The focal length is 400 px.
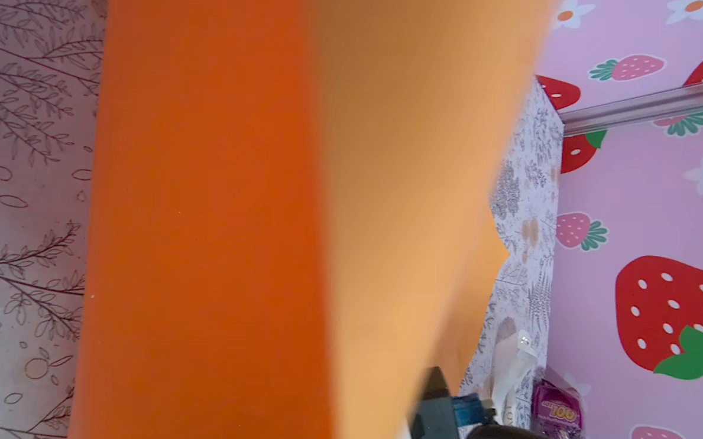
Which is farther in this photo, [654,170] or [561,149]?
[561,149]

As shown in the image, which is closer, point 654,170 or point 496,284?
point 496,284

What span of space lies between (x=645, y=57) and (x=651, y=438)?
54.9 cm

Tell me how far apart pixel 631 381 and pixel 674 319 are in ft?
0.370

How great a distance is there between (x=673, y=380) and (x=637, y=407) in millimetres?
65

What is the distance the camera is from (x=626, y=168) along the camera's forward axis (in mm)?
772

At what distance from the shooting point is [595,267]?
758 millimetres

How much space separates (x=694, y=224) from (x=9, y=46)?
0.873 meters

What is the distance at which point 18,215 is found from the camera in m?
0.156

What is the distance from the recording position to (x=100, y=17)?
188mm

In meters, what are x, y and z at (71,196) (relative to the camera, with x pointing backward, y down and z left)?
(-0.172, -0.010, 0.131)

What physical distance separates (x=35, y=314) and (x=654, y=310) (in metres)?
0.831

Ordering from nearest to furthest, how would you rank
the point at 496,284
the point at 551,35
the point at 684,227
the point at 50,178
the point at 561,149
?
1. the point at 50,178
2. the point at 496,284
3. the point at 551,35
4. the point at 684,227
5. the point at 561,149

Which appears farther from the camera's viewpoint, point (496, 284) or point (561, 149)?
point (561, 149)

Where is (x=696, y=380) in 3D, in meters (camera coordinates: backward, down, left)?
(-0.642, 0.231, -0.513)

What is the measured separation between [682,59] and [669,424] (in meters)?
0.519

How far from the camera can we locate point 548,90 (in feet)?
2.552

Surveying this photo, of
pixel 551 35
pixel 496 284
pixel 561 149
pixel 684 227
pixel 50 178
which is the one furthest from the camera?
pixel 561 149

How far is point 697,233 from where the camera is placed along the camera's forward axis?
692mm

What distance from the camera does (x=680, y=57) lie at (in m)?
0.680

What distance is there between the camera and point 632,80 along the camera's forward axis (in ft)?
2.419

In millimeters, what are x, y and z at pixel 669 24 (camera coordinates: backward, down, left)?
(-621, -244, -426)

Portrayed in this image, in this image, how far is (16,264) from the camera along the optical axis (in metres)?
0.154
